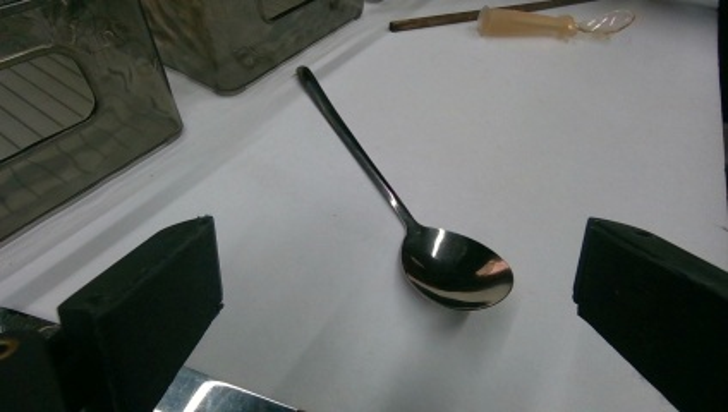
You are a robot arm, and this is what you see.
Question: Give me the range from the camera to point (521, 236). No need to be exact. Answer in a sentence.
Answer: From where the picture was taken, point (521, 236) is about 17 cm away.

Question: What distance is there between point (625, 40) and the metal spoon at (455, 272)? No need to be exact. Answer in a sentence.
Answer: The distance separating point (625, 40) and the metal spoon at (455, 272) is roughly 31 cm.

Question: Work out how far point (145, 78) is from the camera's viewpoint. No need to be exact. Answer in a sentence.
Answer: Relative to the camera, point (145, 78) sits at a depth of 16 cm.

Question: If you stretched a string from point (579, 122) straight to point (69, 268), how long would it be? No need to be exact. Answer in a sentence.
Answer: Measured in 3D, the distance from point (579, 122) to point (69, 268) is 28 cm.

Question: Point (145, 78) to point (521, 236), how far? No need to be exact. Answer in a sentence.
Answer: The direct distance between point (145, 78) and point (521, 236) works out to 18 cm.

